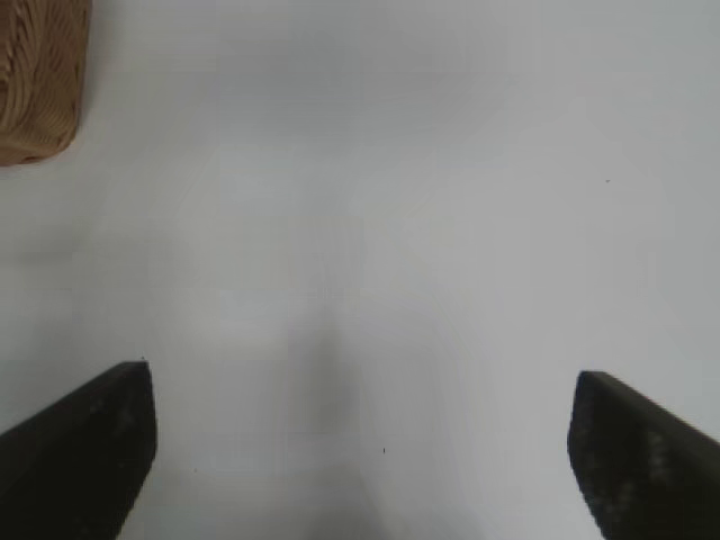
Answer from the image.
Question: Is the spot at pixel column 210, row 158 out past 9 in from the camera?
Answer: Yep

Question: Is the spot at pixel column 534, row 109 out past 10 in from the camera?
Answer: Yep

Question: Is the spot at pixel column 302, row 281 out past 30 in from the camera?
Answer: Nope

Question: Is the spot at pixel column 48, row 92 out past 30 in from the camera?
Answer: Nope

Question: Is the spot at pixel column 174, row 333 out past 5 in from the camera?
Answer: Yep

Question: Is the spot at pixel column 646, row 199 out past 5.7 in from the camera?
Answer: Yep

